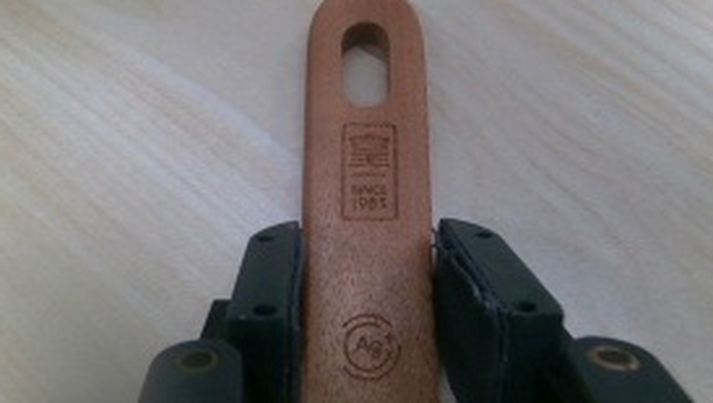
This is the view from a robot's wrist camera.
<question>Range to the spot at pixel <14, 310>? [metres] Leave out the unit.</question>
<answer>0.11</answer>
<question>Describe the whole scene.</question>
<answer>A brown wooden handle with dark markings on it lies between two black gripper jaws. Beneath it is a pale surface with a streaky, wood-like grain.</answer>
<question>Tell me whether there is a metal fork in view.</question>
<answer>No, there is no metal fork in view.</answer>
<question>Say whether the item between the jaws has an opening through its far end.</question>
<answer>Yes, it does.</answer>
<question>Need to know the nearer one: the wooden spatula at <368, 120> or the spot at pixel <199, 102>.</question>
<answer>wooden spatula at <368, 120></answer>
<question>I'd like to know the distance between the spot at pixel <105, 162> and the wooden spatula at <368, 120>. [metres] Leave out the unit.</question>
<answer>0.06</answer>
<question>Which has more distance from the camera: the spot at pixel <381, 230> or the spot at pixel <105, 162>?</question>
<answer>spot at pixel <105, 162></answer>
